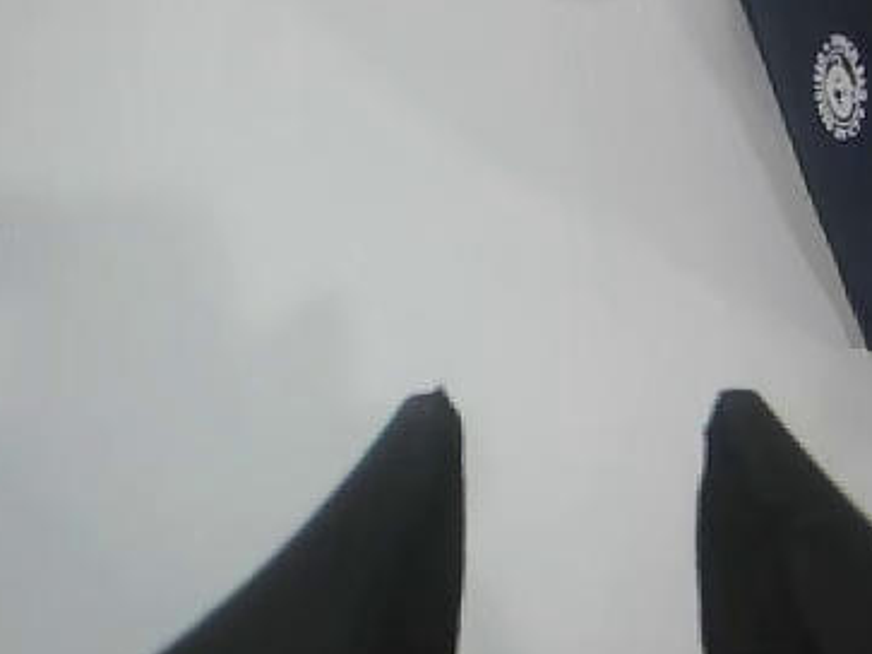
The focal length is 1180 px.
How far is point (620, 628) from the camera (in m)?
0.33
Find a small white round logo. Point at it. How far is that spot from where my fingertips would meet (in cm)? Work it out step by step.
Where the fingertips would meet: pixel (587, 513), depth ≈ 12.0 cm
Small white round logo: pixel (839, 66), depth ≈ 36.9 cm
Forward = object depth - fingertip depth = 36.9 - 12.0 = 24.9 cm
Right of the fingertips ≈ 8.4 cm
Down from the fingertips ≈ -6.6 cm
Straight-line distance = √(forward² + right² + down²) = √(24.9² + 8.4² + (-6.6)²) = 27.1 cm
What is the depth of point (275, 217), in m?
0.42
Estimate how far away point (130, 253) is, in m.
0.41
